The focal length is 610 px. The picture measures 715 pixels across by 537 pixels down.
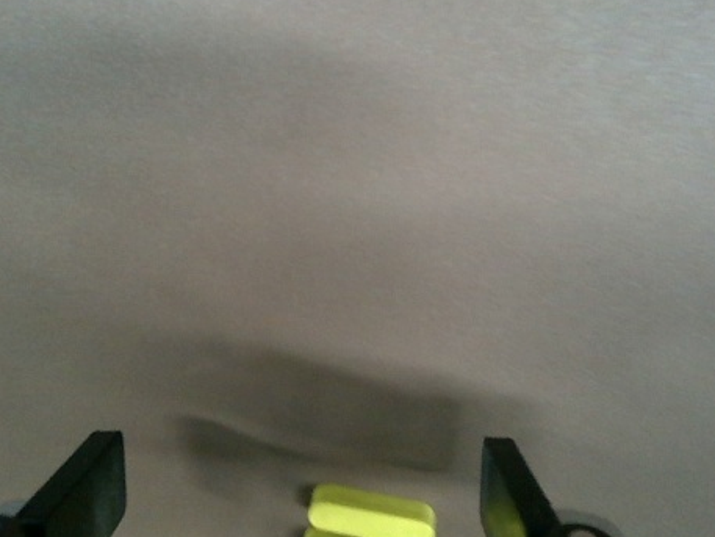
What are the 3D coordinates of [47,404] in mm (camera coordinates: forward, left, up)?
(164, 84, -37)

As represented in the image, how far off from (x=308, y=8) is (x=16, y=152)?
0.259 feet

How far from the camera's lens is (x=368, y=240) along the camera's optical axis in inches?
5.73

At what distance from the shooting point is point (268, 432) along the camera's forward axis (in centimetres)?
16.3

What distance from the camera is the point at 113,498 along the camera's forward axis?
144 mm

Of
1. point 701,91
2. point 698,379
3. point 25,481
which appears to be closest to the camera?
point 701,91

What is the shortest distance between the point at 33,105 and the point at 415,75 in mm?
90

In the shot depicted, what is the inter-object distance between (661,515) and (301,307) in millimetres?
110

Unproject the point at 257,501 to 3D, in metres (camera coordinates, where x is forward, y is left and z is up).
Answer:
(0.171, 0.028, -0.065)

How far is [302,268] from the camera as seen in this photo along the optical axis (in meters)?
0.149

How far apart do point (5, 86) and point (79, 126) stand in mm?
19

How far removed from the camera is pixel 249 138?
13.9 centimetres

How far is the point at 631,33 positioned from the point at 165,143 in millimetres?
107

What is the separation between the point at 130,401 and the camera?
0.163 metres

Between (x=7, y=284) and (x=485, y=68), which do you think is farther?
(x=7, y=284)

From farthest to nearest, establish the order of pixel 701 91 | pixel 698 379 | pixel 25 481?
pixel 25 481
pixel 698 379
pixel 701 91

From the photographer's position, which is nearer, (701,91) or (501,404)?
(701,91)

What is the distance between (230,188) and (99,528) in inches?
3.24

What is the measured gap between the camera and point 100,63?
5.34 inches

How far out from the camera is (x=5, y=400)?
0.165 m

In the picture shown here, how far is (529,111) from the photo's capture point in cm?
13.5

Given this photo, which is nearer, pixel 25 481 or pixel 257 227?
pixel 257 227

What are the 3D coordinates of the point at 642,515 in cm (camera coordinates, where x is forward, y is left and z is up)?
(16.5, -7.5, -6.5)
